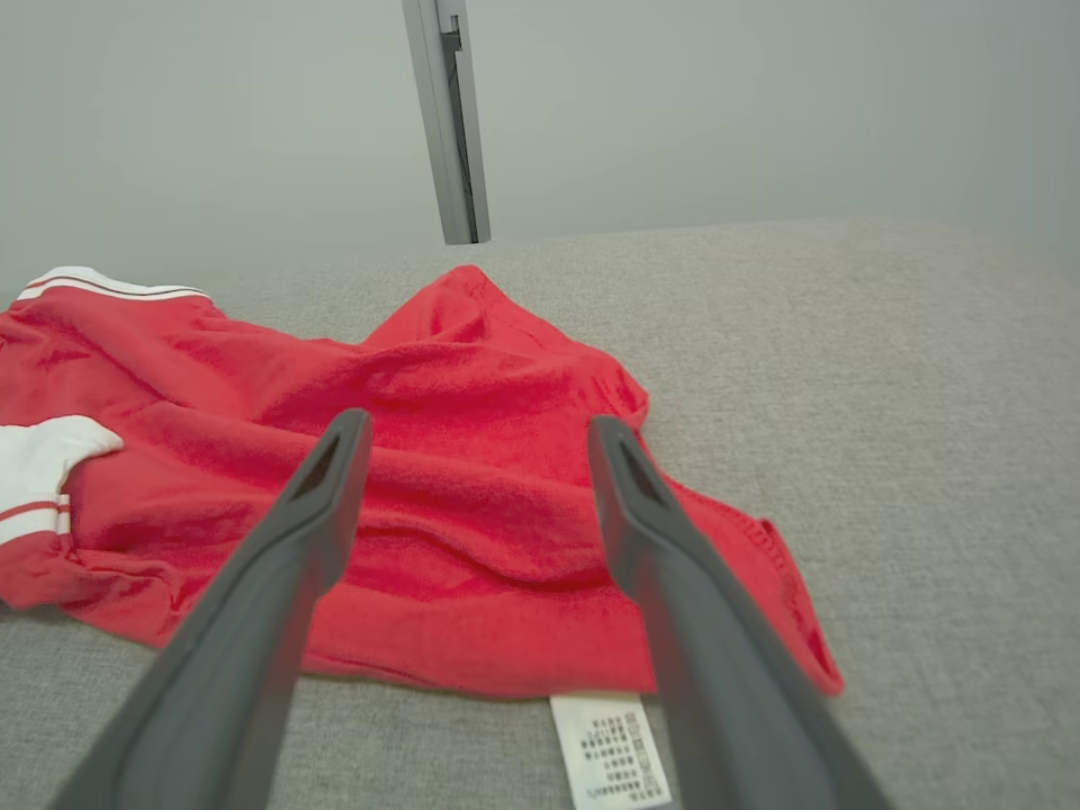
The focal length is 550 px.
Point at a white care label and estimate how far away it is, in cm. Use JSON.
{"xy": [610, 747], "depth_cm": 14.5}
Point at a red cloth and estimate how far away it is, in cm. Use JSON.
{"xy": [443, 495], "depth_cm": 18.2}
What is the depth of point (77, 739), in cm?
16.4
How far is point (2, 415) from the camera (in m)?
0.286
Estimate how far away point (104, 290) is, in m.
0.350
